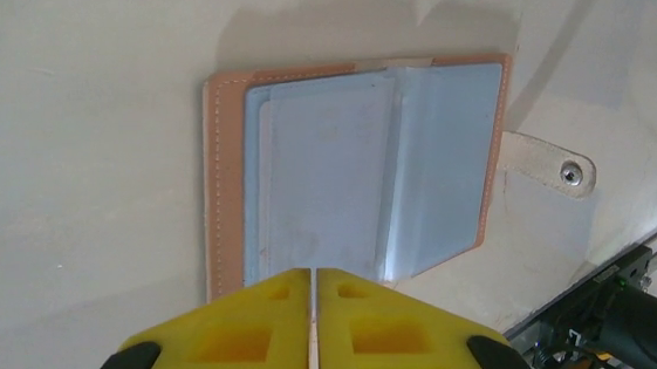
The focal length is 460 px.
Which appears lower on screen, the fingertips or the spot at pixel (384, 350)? In the photo, the spot at pixel (384, 350) appears lower than the fingertips.
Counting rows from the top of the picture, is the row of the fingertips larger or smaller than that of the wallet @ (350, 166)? The row number is larger for the fingertips.
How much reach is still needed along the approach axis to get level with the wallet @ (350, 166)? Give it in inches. 2.9in more.
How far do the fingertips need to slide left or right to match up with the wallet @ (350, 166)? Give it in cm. Probably 1.4cm right.
